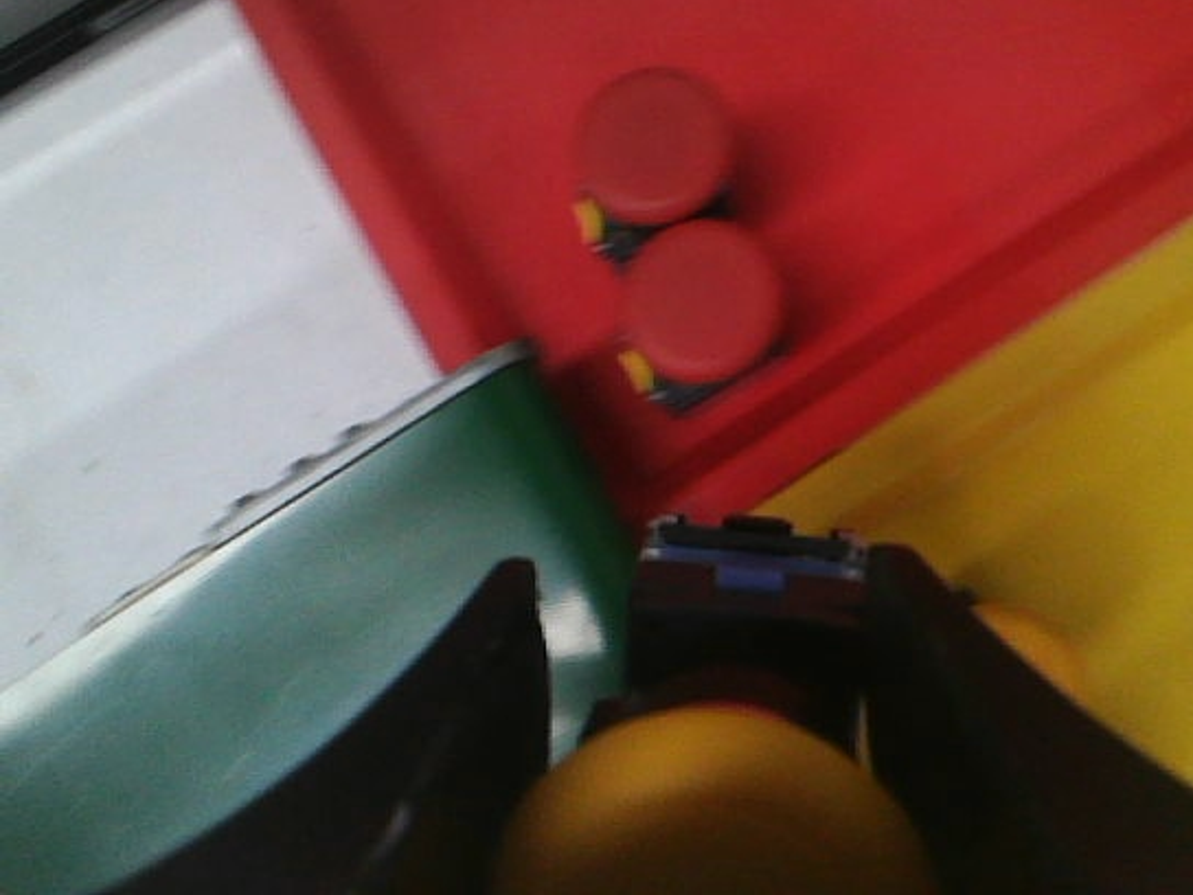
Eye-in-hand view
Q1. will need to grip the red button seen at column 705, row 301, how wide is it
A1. 3.6 centimetres

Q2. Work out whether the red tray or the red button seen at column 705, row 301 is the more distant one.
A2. The red tray

